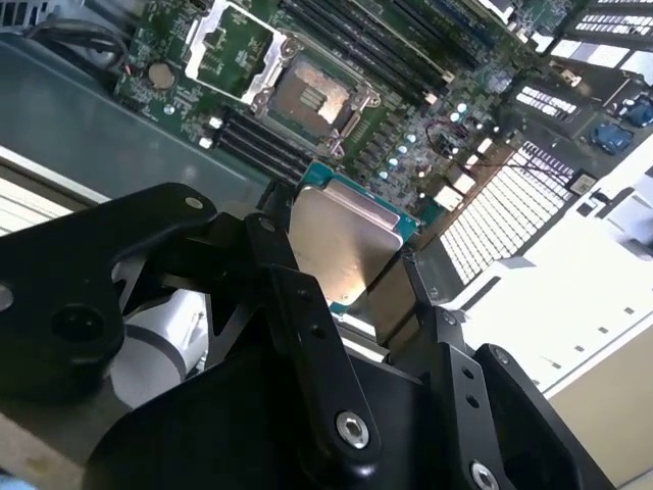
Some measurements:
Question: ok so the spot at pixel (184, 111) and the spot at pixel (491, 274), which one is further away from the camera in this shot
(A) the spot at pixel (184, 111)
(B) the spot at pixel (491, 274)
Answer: A

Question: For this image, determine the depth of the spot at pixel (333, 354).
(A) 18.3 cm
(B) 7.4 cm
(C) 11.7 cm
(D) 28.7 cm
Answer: B

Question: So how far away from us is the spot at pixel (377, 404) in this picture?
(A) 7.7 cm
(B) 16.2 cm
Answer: A

